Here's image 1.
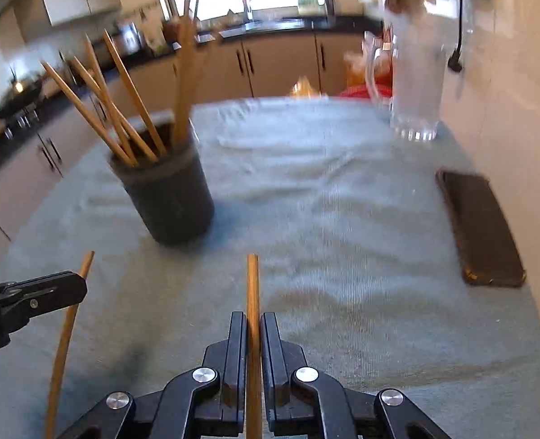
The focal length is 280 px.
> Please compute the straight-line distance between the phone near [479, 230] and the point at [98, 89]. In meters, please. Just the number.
0.397
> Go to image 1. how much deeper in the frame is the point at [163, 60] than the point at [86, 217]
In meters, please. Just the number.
0.966
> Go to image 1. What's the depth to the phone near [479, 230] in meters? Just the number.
0.225
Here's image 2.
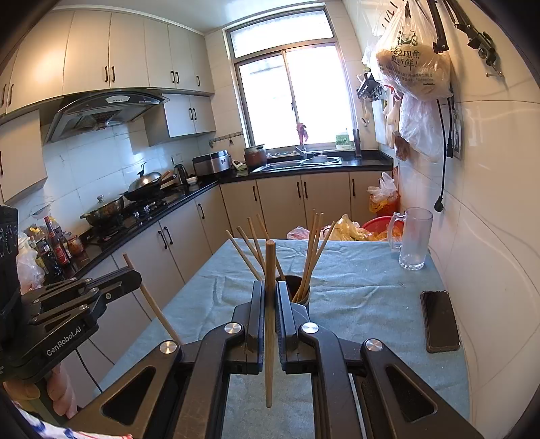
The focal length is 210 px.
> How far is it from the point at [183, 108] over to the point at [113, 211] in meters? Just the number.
1.174
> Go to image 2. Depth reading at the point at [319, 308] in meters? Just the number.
0.422
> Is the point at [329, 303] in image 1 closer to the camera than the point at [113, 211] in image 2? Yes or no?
yes
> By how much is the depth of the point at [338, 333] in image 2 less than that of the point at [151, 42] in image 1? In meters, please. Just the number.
1.229
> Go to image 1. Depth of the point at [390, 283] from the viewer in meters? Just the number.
0.209
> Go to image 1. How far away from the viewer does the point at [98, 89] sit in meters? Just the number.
0.202
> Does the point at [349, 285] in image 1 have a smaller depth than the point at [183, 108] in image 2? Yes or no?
yes
